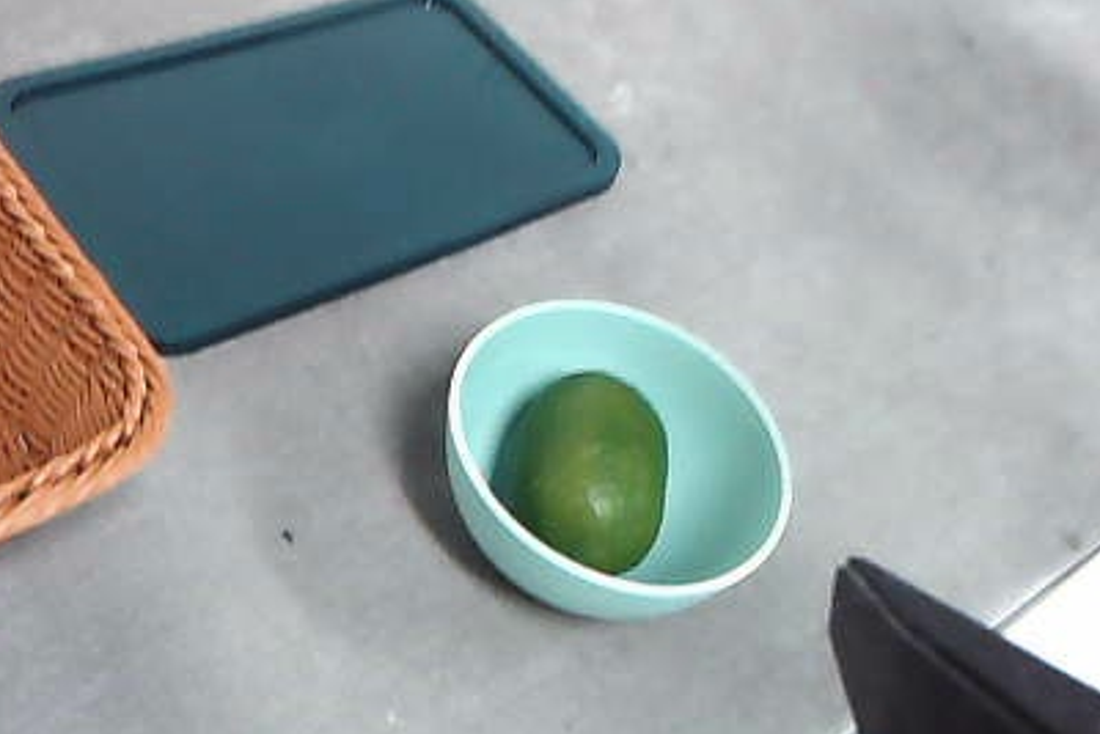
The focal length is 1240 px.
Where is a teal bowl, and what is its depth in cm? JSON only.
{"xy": [727, 504], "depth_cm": 44.1}
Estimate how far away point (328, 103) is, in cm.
58.3
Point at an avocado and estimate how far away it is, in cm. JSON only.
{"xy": [578, 476], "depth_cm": 42.1}
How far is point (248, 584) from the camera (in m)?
0.416
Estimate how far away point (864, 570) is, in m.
0.118
